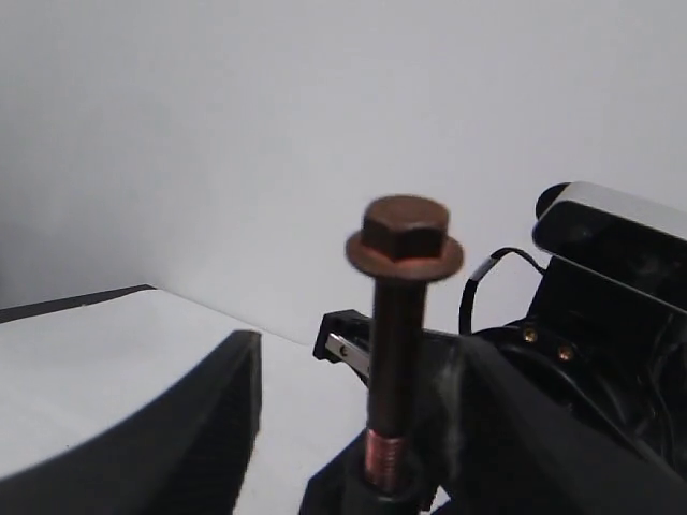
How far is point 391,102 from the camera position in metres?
0.72

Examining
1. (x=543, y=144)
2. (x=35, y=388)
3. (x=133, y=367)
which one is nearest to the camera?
(x=35, y=388)

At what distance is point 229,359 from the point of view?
0.361 ft

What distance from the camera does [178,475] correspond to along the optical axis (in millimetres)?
88

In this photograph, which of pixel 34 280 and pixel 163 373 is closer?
pixel 163 373

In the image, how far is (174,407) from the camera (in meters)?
0.09

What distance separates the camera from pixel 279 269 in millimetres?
813

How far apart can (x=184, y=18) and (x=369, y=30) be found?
0.29 m

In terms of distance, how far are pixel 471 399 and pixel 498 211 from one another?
61.3cm

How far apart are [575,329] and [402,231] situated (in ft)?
0.41

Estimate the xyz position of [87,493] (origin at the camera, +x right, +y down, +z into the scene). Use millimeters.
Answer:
(-29, 30, 61)

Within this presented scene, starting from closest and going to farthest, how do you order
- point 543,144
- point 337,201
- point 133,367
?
point 133,367 → point 543,144 → point 337,201

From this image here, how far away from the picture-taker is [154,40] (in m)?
0.82

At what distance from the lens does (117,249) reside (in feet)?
2.94

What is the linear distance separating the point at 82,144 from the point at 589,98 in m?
0.77

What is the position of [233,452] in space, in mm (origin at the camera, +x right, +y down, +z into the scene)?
(-23, 46, 112)

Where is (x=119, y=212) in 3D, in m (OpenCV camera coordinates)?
(-0.373, -0.036, 0.886)

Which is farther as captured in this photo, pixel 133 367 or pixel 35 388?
pixel 133 367

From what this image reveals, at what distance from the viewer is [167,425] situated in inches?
3.25

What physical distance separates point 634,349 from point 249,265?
2.286 ft

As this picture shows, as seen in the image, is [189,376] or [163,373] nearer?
[189,376]

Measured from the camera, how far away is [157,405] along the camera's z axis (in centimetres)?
8.6

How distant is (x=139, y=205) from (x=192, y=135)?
15.4 centimetres
